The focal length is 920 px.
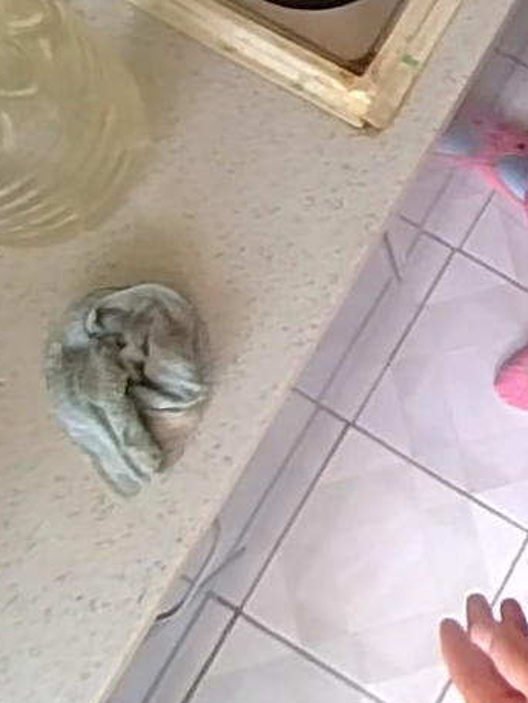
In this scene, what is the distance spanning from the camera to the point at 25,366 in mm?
713

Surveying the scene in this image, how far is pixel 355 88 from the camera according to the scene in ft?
2.203

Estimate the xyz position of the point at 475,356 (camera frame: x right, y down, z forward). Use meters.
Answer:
(0.303, 0.006, 1.297)

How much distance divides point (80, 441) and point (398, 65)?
355 mm

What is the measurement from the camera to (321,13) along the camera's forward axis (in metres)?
0.691

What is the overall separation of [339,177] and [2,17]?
0.275 m

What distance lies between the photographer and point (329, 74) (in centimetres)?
67.8

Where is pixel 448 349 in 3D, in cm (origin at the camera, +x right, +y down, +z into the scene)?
(26.6, -0.5, 130.2)

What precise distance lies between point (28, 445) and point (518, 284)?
0.819m

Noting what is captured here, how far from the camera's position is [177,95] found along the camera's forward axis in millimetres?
700

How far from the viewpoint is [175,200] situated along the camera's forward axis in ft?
2.303

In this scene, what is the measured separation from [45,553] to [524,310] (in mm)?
818

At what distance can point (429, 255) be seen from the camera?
51.64 inches

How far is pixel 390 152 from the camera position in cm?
67.5

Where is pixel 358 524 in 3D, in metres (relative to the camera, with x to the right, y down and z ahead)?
(0.138, 0.237, 1.331)

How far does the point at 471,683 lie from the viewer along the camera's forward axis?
0.524 metres

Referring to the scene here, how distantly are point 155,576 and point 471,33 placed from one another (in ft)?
1.503
